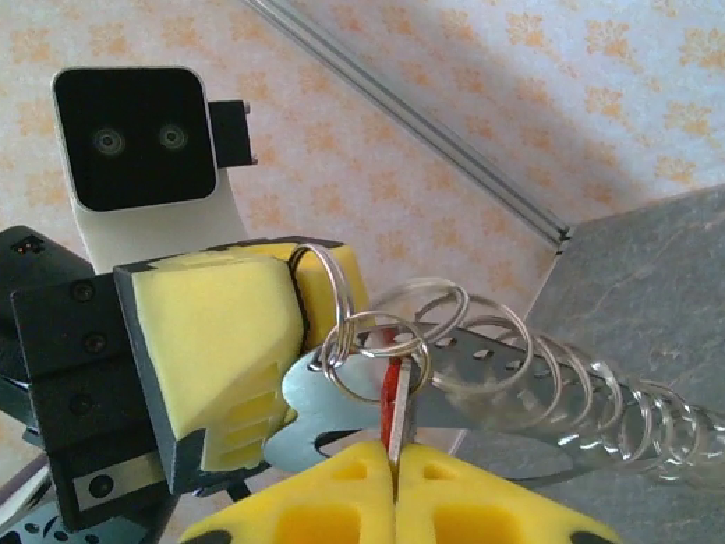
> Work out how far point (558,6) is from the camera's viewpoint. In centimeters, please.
53.4 cm
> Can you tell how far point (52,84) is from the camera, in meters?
0.156 m
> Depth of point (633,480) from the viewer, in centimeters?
46.7 cm
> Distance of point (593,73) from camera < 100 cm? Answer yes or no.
yes
